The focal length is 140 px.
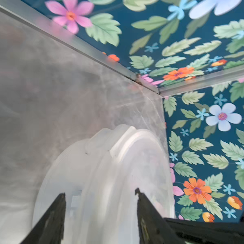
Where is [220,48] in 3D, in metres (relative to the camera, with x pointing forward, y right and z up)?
(0.343, 0.222, 0.158)

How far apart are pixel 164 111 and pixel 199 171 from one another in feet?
0.79

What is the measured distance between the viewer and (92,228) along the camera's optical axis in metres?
0.08

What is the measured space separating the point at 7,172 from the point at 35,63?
0.343ft

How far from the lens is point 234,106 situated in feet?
1.60

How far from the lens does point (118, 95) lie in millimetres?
273

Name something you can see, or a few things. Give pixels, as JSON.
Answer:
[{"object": "round box", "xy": [106, 165]}]

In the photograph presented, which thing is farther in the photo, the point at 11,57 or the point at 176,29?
the point at 176,29

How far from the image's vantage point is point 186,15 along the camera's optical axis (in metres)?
0.23

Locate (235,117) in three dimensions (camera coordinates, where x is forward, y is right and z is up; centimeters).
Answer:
(48.8, 35.7, 1.3)

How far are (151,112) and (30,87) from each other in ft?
1.13

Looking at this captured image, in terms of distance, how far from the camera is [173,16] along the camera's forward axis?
0.22 metres

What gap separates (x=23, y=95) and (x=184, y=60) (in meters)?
0.37

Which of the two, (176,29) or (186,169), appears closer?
(176,29)

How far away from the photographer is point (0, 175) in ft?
0.32

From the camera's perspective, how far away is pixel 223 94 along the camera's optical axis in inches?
19.77

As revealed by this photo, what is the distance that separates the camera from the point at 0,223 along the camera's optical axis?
95 millimetres

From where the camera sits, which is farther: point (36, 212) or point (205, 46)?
point (205, 46)
